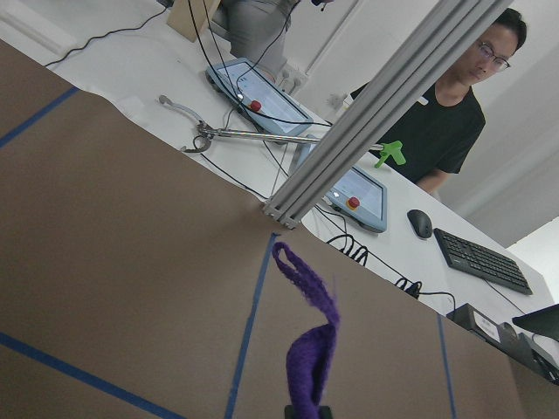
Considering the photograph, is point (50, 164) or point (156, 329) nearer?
point (156, 329)

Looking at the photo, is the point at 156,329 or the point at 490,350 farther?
the point at 490,350

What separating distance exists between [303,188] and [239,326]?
25.0 centimetres

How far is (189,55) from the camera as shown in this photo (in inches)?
44.88

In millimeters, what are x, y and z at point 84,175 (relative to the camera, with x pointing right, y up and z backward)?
(-274, 52, -569)

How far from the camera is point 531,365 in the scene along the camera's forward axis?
1018 mm

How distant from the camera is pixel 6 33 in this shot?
0.80 metres

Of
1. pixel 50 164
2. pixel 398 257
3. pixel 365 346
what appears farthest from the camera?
pixel 398 257

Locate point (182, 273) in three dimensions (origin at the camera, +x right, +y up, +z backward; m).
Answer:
(-0.135, -0.085, -0.561)

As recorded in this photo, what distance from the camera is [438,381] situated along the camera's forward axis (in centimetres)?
71.9

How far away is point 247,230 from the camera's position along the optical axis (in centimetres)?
68.4

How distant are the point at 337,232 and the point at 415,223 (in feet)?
1.21

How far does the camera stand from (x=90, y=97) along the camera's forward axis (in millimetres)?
667

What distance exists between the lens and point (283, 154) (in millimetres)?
1098

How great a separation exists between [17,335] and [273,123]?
0.83 m

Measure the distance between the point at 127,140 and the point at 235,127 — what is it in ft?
1.39

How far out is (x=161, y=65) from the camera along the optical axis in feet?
3.38

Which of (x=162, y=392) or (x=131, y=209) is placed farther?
(x=131, y=209)

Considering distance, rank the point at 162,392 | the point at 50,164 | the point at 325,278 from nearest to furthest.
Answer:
1. the point at 162,392
2. the point at 50,164
3. the point at 325,278

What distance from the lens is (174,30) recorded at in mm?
1170

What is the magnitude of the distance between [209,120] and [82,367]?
696 millimetres

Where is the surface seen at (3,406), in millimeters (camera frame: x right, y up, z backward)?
(-251, -177, -367)

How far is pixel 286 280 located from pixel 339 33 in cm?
211.8
